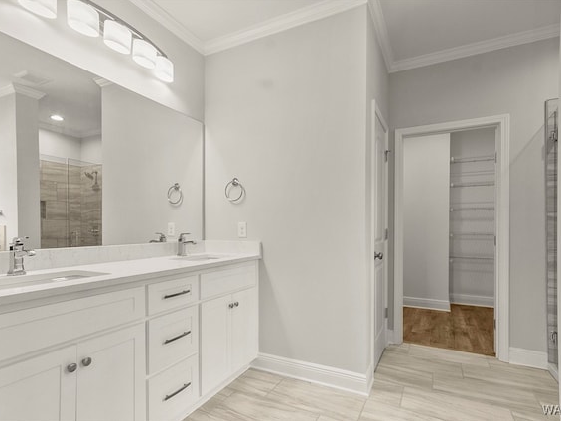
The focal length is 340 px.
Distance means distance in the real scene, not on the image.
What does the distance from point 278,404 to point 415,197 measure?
3.43 meters

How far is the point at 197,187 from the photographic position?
273cm

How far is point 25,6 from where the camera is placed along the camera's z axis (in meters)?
1.62

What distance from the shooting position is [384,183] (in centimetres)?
295

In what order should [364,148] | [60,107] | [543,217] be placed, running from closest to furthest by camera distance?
1. [60,107]
2. [364,148]
3. [543,217]

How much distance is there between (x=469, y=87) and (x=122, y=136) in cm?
279

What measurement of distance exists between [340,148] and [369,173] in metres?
0.26

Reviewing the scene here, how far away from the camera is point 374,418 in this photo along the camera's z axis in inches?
76.0

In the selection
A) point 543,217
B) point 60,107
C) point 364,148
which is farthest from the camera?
point 543,217

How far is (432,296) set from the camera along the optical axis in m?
4.42

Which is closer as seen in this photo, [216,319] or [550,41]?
[216,319]

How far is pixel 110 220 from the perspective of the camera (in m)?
2.09

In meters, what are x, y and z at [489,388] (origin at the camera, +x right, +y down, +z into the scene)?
(1.40, 1.20, 2.31)

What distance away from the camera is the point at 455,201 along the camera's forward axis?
471cm

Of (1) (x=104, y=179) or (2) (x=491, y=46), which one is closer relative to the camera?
(1) (x=104, y=179)

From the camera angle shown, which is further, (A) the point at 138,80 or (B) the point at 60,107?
(A) the point at 138,80

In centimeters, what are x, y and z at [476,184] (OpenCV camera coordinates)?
(259, -35, 456)

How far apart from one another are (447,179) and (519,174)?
1785mm

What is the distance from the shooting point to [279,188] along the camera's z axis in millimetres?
2499

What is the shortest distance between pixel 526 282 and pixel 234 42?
2971mm

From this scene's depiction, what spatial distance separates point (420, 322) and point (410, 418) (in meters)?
2.04

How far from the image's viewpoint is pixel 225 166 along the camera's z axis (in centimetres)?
273

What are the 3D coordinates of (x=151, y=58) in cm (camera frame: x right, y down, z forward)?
(-86, -101, 222)
